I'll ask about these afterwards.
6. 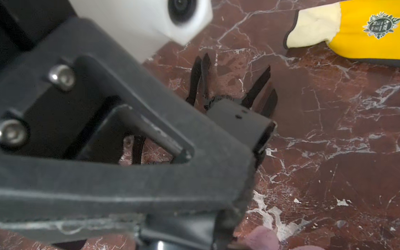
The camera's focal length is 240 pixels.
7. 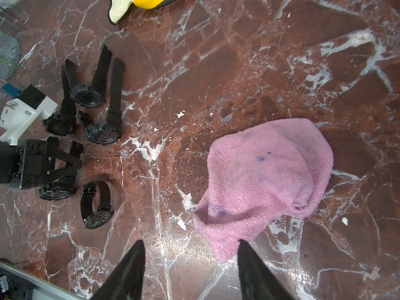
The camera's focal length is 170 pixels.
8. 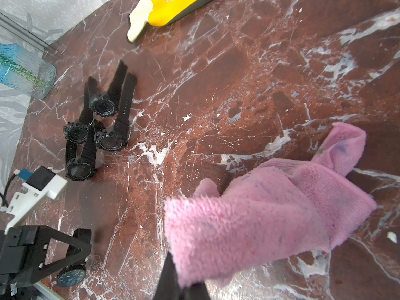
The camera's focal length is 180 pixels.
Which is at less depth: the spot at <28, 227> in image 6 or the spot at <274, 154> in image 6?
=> The spot at <28, 227> in image 6.
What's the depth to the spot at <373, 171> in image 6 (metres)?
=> 0.264 m.
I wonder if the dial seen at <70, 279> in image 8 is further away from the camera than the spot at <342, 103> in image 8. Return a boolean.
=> True
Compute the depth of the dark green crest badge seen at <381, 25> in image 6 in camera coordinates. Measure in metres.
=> 0.333 m.
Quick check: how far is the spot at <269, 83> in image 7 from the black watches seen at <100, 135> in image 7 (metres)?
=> 0.275 m.
